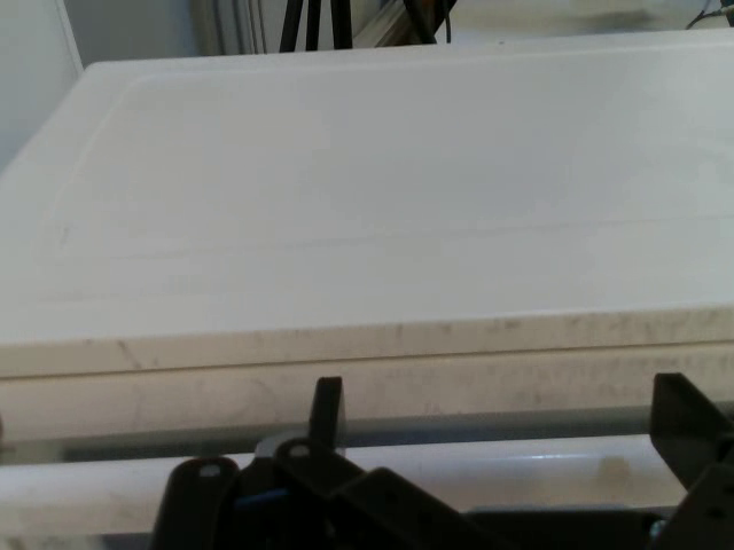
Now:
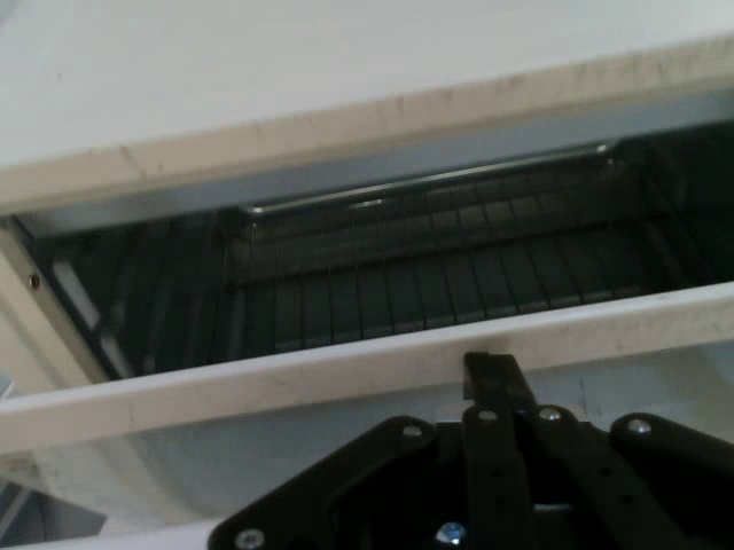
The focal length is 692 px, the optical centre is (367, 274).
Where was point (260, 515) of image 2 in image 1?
on the gripper
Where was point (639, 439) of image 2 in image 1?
on the gripper
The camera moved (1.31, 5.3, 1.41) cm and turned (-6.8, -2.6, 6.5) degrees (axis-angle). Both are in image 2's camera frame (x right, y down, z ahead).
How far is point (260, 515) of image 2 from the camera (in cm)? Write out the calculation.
Same point in image 1: it moves with the camera, so can't triangulate
Estimated depth: about 11.1 cm
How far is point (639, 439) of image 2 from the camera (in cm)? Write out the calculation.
Same point in image 1: it moves with the camera, so can't triangulate
Estimated depth: about 13.2 cm
